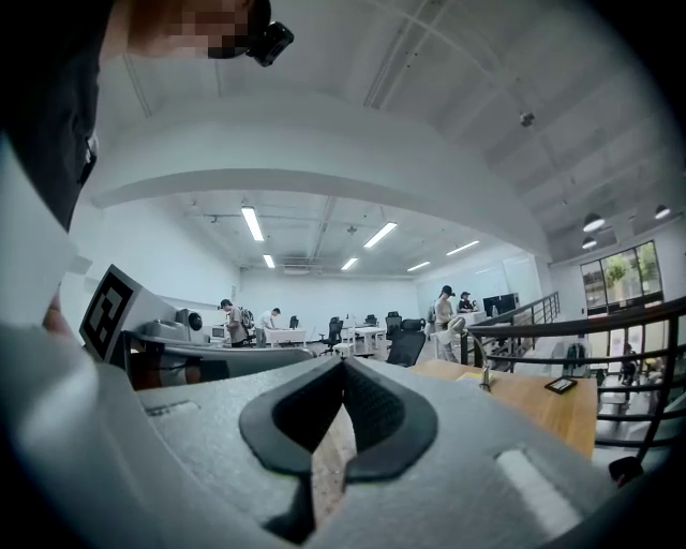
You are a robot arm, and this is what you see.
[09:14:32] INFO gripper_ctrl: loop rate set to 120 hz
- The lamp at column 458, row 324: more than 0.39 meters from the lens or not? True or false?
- True.
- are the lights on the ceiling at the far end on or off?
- they're on
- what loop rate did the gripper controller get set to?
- 120 hz
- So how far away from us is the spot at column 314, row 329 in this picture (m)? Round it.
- About 5.7 meters.
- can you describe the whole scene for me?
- it's a wide fisheye view of a bright, white office-like space with desks, black office chairs and a few people standing around in the back. a black gripper is in the foreground, with a wooden table and a dark railing off to the right. someone with a blurred face is leaning in at the top left.
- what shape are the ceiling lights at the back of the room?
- they're long, thin, straight bars.
